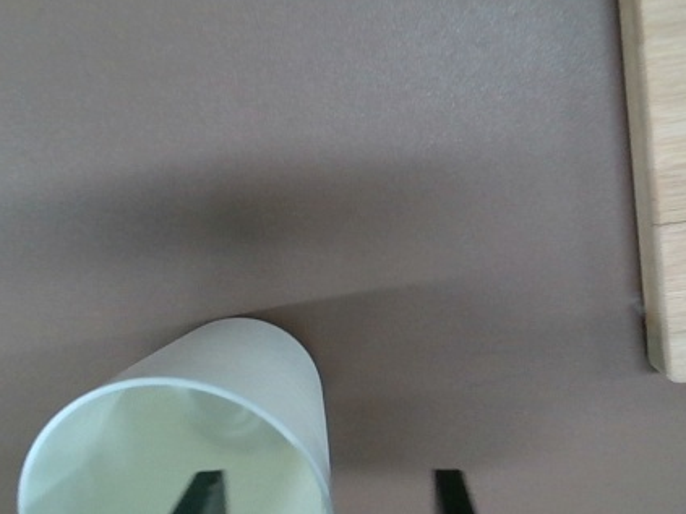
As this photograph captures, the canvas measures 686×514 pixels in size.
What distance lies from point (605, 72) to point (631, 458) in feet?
0.454

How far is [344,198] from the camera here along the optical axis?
0.698 ft

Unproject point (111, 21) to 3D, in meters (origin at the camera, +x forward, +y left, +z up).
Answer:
(0.206, 0.075, 0.076)

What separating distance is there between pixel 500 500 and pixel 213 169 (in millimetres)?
160

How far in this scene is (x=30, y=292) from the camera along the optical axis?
0.738 ft

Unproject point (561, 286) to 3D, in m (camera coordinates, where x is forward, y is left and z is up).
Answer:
(0.215, -0.076, -0.010)

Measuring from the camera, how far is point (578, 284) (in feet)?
0.703

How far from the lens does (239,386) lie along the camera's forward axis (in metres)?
0.149

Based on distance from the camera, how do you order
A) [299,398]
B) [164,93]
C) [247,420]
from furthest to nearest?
[247,420] > [164,93] > [299,398]

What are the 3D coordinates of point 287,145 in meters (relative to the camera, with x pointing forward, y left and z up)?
(0.210, 0.018, 0.037)

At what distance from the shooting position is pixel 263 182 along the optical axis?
0.213 metres

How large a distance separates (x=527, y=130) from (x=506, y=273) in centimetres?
4.8

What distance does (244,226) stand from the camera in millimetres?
216

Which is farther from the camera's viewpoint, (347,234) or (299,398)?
(347,234)

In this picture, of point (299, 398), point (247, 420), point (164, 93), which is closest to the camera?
point (299, 398)

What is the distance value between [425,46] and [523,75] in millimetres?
33

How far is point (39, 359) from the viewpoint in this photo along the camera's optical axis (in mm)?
230

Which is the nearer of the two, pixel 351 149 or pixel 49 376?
pixel 351 149

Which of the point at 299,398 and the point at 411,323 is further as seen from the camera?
the point at 411,323

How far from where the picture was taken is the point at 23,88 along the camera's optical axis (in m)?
0.211

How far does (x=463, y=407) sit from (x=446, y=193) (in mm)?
78

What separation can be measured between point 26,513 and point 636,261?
197 millimetres

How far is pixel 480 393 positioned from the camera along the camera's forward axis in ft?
0.734
